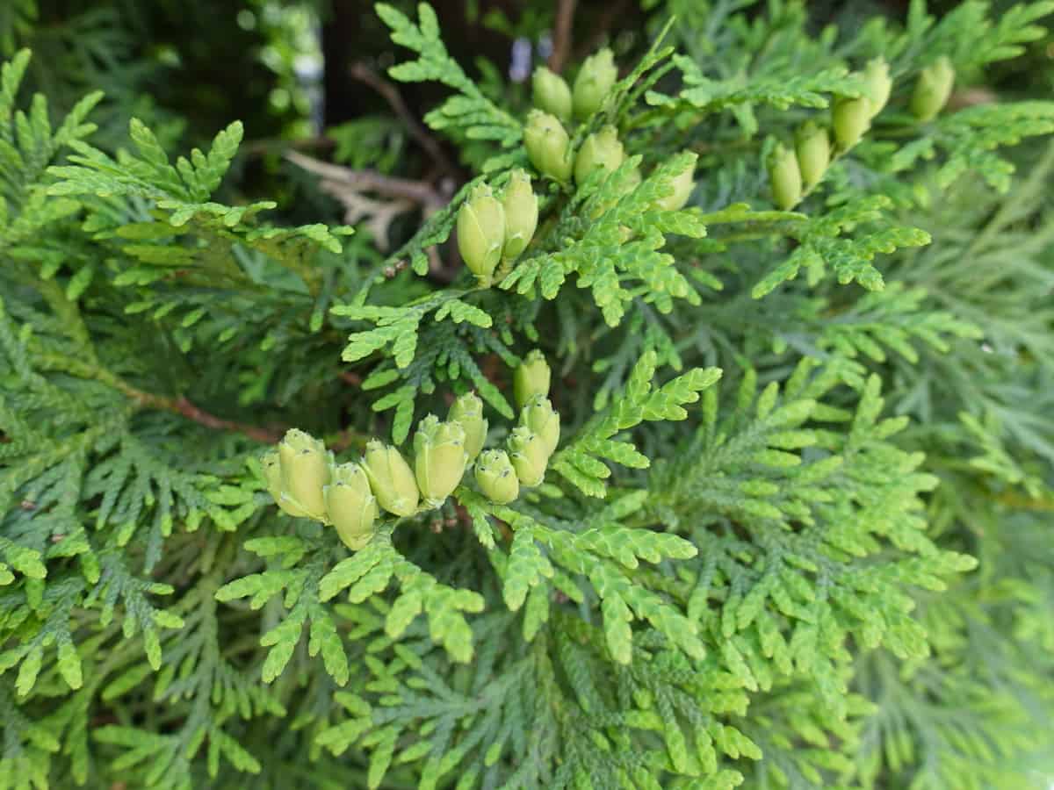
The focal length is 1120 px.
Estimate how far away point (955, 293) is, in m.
0.160
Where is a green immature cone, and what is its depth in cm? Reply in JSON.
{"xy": [480, 233], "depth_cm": 11.1}
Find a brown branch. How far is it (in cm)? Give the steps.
Pixel: (196, 412)
Endpoints: (110, 381), (280, 438)
Span in the image = sqrt((280 - 110)**2 + (438 - 381)**2) = 179 px
Physical span ~ 2.2 cm
Distance from the camera = focal length * physical span / span in the image = 1120 * 2.2 / 179 = 13.8 cm
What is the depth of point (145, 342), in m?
0.136
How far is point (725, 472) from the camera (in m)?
0.132
